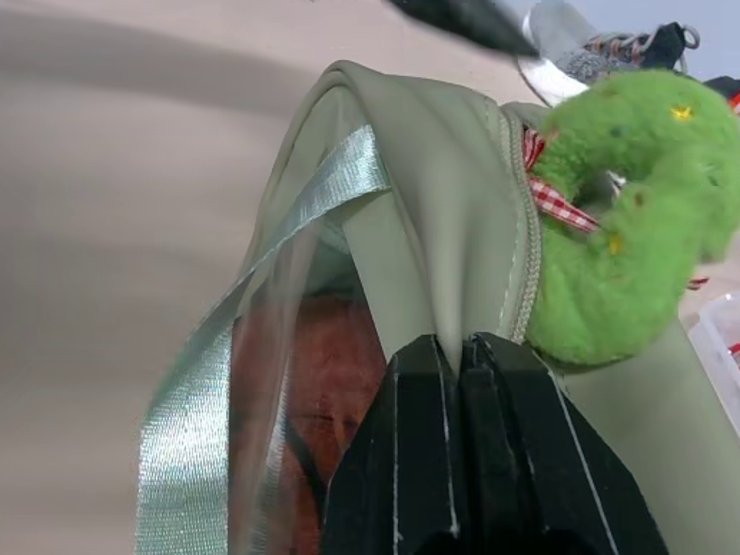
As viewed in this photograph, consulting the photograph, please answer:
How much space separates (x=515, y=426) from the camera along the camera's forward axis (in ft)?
0.22

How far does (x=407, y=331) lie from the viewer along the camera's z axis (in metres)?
0.11

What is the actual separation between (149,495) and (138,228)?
0.19 m

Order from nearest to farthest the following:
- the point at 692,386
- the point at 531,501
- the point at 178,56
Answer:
the point at 531,501 → the point at 692,386 → the point at 178,56

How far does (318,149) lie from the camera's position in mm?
166

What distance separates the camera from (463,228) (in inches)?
4.39

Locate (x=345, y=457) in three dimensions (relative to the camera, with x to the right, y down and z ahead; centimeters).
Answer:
(-0.3, 2.2, 6.7)

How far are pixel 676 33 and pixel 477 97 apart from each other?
18.75 inches

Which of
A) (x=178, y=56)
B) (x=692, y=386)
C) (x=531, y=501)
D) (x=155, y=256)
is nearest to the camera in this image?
(x=531, y=501)

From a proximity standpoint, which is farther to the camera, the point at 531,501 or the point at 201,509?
the point at 201,509

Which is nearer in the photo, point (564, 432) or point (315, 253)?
point (564, 432)

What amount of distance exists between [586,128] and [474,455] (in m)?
0.10

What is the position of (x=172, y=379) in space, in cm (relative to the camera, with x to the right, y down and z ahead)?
(-4.9, 2.6, 14.2)

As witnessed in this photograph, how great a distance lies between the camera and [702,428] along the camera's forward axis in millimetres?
112

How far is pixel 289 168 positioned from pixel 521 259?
0.10 meters

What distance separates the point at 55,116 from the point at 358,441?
323 millimetres

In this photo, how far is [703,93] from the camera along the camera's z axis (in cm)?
12.5

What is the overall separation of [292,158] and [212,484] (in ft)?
0.34

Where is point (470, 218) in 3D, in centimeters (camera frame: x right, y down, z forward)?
(2.0, -1.2, 11.4)

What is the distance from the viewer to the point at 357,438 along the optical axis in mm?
69

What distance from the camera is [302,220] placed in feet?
0.46

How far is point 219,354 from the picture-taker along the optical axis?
0.14 meters

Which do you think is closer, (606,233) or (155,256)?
(606,233)
